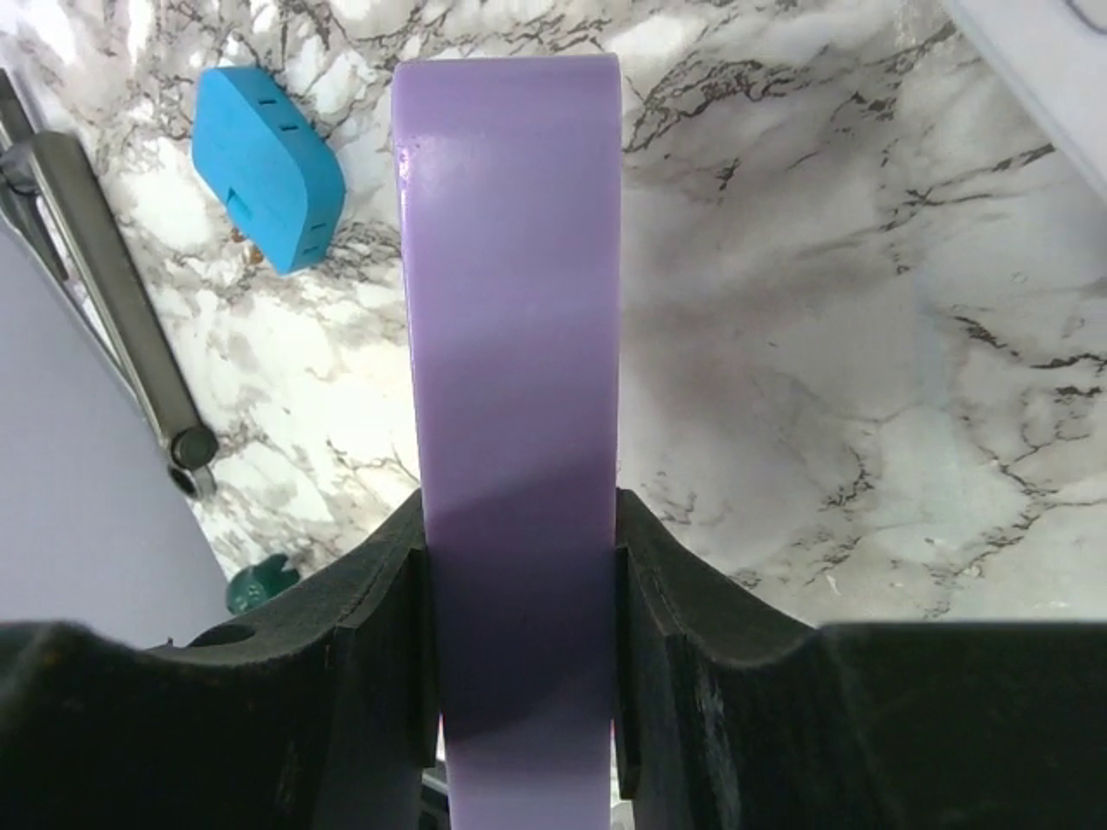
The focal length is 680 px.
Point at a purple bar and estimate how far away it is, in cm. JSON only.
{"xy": [509, 159], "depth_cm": 9.0}
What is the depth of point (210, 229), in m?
0.313
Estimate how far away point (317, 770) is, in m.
0.064
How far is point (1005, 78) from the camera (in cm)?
11.9
